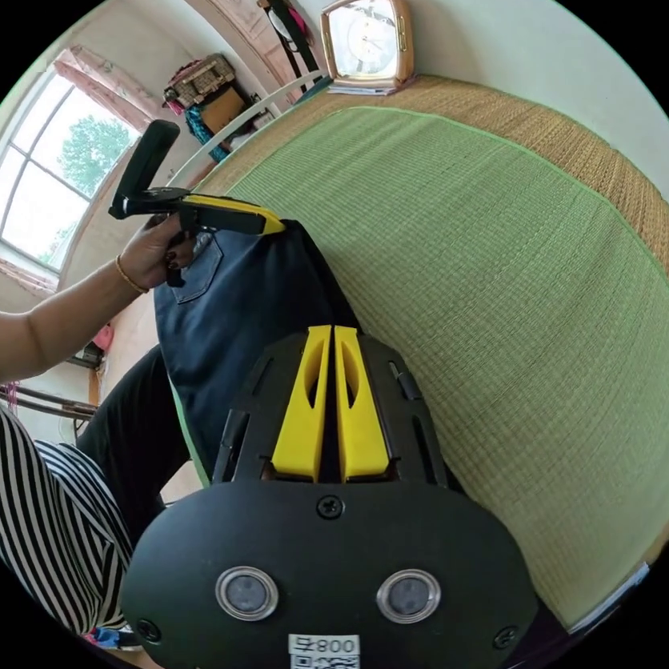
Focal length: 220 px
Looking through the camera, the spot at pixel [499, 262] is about 228 mm away.
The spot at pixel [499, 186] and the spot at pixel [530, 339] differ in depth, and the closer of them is the spot at pixel [530, 339].
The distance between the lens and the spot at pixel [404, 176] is 325 mm.
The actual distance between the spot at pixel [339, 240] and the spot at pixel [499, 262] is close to 232 mm.
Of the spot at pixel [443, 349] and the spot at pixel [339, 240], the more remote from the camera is the spot at pixel [339, 240].
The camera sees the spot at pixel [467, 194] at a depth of 268 mm.
